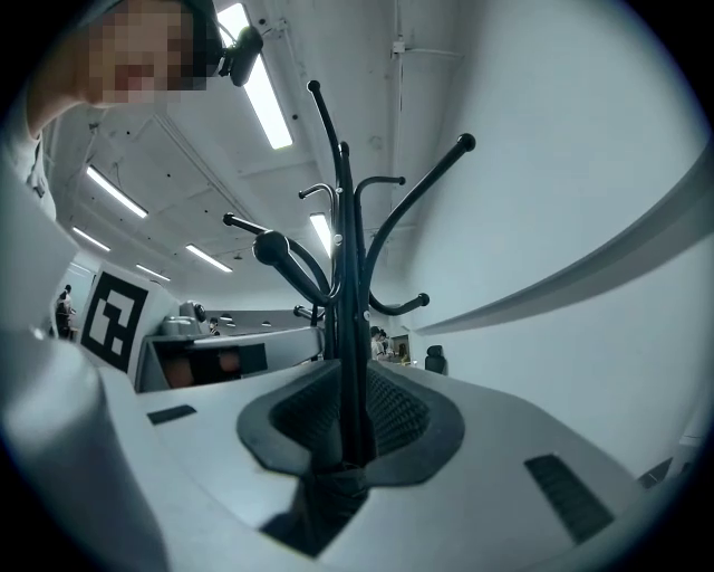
Is pixel (x=471, y=144) farther from the camera than pixel (x=278, y=264), or is it the other way around?
a: pixel (x=471, y=144)
b: pixel (x=278, y=264)

a

At what distance from the camera does pixel (x=409, y=351) appear?
a: 6.40 m
b: 3.58 m

b

pixel (x=231, y=240) vs pixel (x=382, y=208), which is further away
a: pixel (x=231, y=240)
b: pixel (x=382, y=208)

a

pixel (x=415, y=248) or pixel (x=441, y=352) nearer to camera
a: pixel (x=441, y=352)
b: pixel (x=415, y=248)

a

what's the real distance pixel (x=415, y=248) to pixel (x=409, y=351)
a: 2.31 m
b: 1.48 m
c: 0.60 m
d: 0.94 m

a

